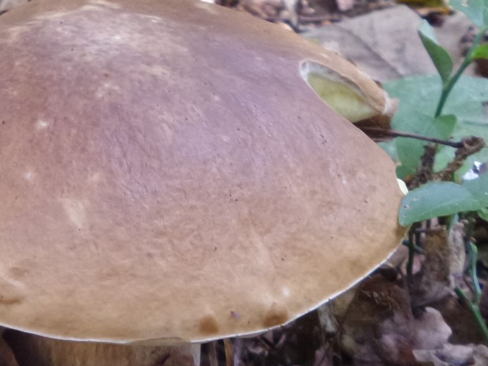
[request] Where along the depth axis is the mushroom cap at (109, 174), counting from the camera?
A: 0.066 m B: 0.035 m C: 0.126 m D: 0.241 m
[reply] D
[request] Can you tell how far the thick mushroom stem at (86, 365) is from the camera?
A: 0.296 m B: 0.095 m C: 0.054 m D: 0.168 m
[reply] A
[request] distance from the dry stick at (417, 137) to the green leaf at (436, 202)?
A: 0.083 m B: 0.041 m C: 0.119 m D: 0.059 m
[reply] D
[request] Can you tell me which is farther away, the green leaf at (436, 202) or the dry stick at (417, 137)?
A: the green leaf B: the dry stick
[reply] B
